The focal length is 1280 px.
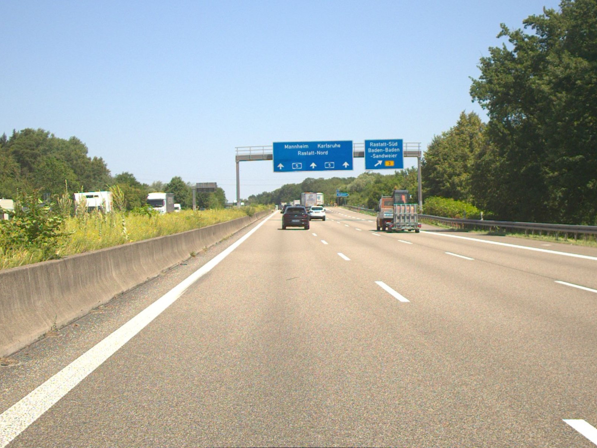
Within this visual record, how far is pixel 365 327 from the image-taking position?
16574 millimetres

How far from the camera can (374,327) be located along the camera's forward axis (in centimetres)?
1669

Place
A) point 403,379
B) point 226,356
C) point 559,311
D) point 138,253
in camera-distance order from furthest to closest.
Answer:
1. point 138,253
2. point 559,311
3. point 226,356
4. point 403,379

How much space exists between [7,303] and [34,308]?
4.13 ft

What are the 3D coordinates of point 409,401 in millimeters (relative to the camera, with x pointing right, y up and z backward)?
(888, -1419, -10277)

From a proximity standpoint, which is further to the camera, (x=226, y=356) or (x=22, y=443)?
(x=226, y=356)

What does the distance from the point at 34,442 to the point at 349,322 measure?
930 centimetres

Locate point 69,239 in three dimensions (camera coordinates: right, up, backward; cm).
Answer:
(-359, -24, -2000)

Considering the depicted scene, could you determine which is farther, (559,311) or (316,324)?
(559,311)

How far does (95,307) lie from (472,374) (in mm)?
7838

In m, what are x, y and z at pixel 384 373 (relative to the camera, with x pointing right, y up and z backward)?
(0.79, -1.37, -11.78)

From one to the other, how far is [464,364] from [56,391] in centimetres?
415

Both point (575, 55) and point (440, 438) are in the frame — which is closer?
point (440, 438)

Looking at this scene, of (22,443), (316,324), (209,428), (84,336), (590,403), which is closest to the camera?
(22,443)

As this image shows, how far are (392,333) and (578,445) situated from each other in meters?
7.50

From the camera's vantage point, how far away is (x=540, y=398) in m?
10.4

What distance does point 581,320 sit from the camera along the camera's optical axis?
17524 millimetres

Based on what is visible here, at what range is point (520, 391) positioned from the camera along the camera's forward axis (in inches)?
431

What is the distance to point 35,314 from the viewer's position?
1468cm

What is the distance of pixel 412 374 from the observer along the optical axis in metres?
11.9

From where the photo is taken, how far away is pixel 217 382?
11.3 meters

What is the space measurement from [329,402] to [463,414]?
3.68 feet

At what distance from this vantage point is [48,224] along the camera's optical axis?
57.3 feet
